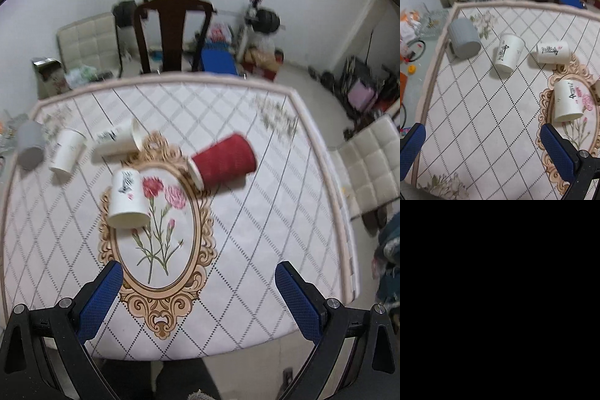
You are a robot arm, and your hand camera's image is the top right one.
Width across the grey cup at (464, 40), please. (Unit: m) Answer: About 0.080 metres.
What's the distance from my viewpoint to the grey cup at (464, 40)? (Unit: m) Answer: About 0.356 metres.
